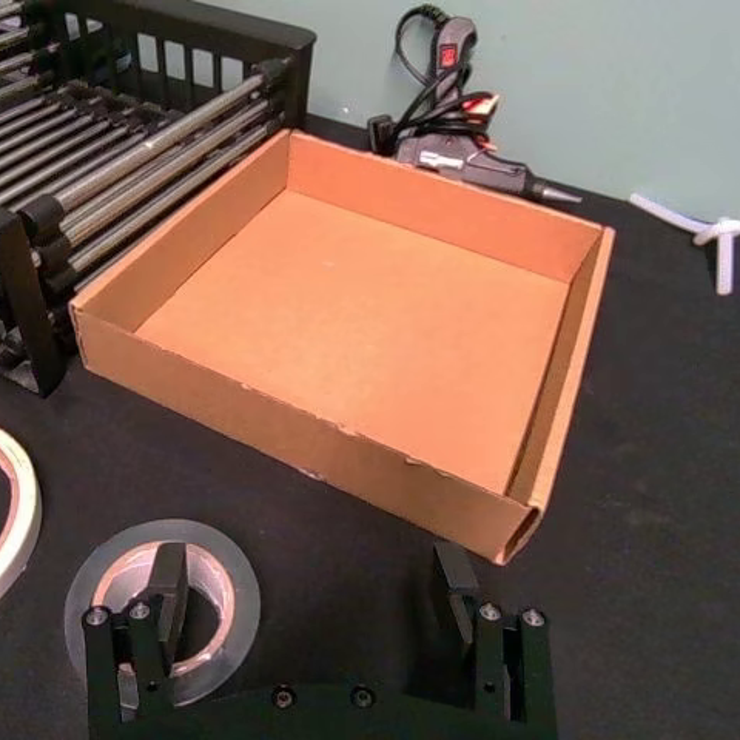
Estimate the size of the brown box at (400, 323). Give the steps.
Actual size ≈ 20.2 cm
Edge pixels: (173, 217), (572, 404)
Size in pixels = √((572 − 173)² + (404 − 217)²) = 441 px
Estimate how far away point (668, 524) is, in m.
0.24
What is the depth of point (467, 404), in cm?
28.2
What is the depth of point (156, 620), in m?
0.15
